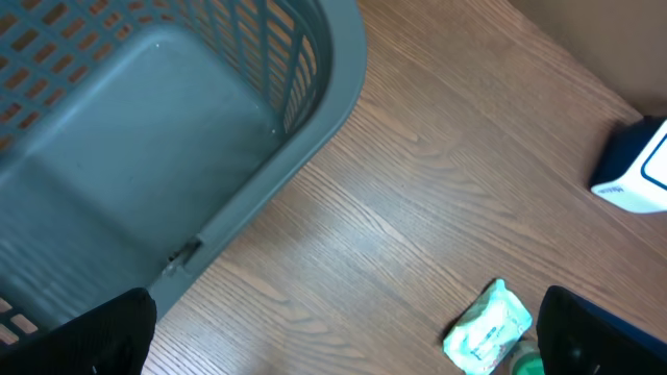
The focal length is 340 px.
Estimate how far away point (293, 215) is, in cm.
45.2
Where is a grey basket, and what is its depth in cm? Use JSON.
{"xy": [177, 98], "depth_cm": 43.6}
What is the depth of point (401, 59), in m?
0.48
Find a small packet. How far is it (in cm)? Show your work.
Pixel: (487, 331)
Edges: (467, 311), (510, 349)
Span in pixels = √((510 - 467)² + (349 - 311)²) = 57 px
Real span ≈ 7.3 cm
Distance = focal length × real span / span in pixels = 340 × 7.3 / 57 = 43.5 cm
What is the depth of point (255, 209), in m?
0.18
